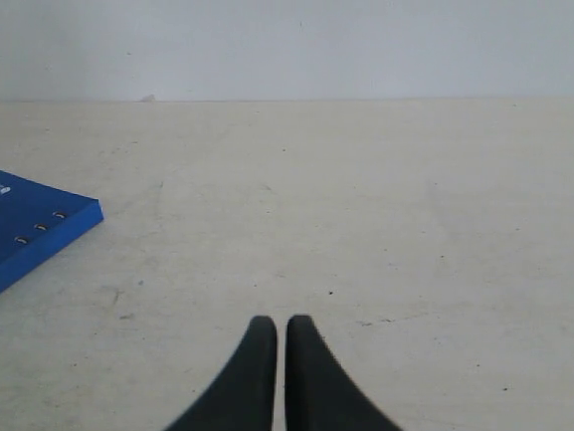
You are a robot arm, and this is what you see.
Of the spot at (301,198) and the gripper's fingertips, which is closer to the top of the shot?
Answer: the spot at (301,198)
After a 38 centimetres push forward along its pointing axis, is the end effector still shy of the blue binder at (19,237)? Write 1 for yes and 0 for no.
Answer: 0
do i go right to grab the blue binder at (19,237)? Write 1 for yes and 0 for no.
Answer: 0
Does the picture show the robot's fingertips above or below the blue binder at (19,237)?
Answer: below
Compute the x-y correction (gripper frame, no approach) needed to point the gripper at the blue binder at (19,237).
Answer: 20.8 centimetres to the left, 7.7 centimetres down
